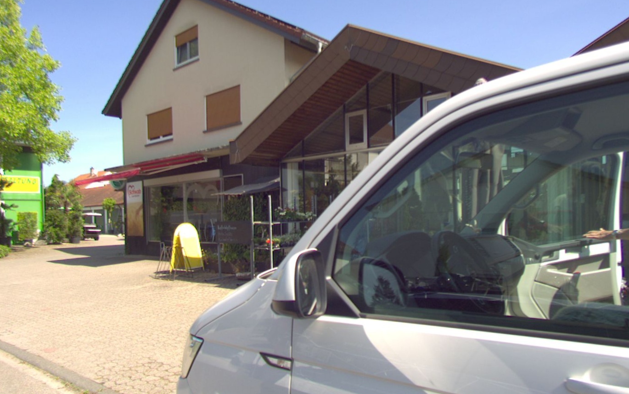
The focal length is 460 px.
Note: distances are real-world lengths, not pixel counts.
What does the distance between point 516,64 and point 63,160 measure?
24.5 metres

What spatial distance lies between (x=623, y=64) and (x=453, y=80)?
372 millimetres

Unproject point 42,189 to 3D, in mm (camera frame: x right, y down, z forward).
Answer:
(-16547, -451, 27151)

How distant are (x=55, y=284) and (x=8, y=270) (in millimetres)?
6008

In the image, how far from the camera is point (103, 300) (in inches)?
364

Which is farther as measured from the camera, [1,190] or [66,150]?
[1,190]

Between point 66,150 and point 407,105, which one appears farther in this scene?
point 66,150

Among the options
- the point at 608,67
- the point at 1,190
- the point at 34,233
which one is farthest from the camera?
the point at 34,233

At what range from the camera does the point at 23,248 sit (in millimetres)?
26139

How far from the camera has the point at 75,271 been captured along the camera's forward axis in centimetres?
1540

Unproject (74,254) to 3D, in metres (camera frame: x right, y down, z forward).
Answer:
(-12.69, 2.97, 23.45)

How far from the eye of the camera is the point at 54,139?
1927 cm

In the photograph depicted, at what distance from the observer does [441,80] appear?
3.91 feet

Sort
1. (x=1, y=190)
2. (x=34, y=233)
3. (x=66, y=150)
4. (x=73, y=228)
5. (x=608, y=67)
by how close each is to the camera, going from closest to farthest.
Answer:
(x=608, y=67)
(x=66, y=150)
(x=1, y=190)
(x=34, y=233)
(x=73, y=228)

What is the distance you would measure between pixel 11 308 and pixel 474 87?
1015 cm

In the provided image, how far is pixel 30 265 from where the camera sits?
18.4m

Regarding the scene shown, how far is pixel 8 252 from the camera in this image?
24171 millimetres

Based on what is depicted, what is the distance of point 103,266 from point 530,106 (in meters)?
18.0

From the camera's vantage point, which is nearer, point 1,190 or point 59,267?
point 59,267

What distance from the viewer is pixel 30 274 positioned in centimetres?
1512

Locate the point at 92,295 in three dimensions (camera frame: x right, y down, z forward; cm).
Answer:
(-508, 219, 1016)

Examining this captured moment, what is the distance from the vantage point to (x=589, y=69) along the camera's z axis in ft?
3.75

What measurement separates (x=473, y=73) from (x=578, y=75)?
23cm
